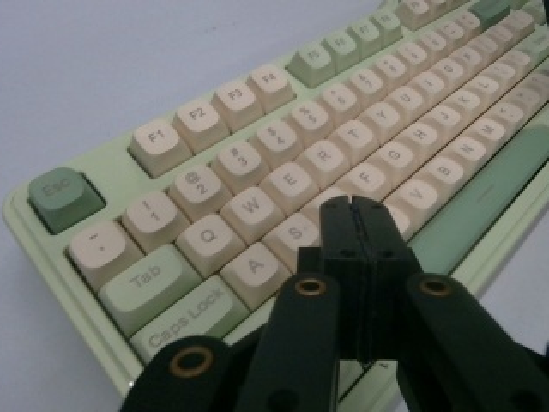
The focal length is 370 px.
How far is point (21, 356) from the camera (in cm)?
13.0
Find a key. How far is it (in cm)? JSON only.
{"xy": [105, 251], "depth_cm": 11.8}
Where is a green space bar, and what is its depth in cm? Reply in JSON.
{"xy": [443, 242], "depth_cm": 13.7}
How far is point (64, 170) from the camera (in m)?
0.13
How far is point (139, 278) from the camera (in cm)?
11.6
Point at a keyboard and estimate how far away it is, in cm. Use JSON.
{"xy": [438, 112], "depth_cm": 17.7}
